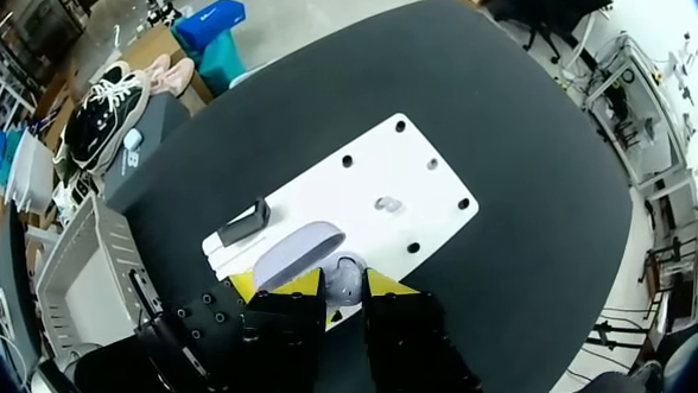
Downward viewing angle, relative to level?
around 76 degrees
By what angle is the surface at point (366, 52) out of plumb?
around 90 degrees
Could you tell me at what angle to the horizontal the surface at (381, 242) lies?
around 0 degrees
